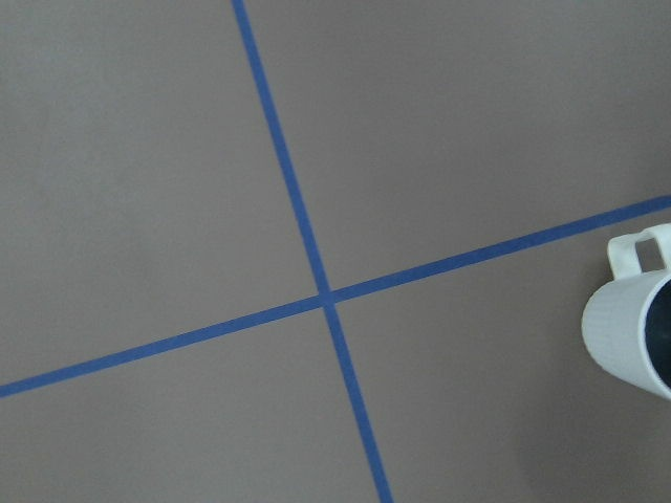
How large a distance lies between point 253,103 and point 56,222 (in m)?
0.20

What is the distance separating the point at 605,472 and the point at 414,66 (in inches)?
13.32

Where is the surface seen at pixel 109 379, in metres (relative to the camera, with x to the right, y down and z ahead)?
(-0.190, 0.105, 0.408)

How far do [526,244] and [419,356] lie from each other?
11.8cm

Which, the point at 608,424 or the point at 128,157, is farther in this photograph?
the point at 128,157

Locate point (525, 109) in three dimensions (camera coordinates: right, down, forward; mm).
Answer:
(146, -111, 375)

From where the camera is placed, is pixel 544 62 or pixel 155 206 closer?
pixel 544 62

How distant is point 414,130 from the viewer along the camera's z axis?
0.39 metres

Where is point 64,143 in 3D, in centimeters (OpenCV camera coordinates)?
(-23.7, -9.7, 42.5)

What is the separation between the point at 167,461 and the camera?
398 millimetres

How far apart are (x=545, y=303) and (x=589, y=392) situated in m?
0.07

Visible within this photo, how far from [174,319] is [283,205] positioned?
130 millimetres

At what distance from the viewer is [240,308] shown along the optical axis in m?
0.40

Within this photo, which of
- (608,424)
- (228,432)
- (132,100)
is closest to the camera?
(608,424)

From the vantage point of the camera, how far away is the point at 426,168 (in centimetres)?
38.3

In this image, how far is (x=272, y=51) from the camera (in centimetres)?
40.4

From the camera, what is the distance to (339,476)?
379mm

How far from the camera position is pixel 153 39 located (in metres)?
0.42

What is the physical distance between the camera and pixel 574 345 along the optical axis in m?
0.36

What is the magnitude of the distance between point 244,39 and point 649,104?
32.1 centimetres

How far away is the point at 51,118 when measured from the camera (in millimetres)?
428

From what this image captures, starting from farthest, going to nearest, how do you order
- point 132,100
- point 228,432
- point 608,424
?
point 132,100, point 228,432, point 608,424
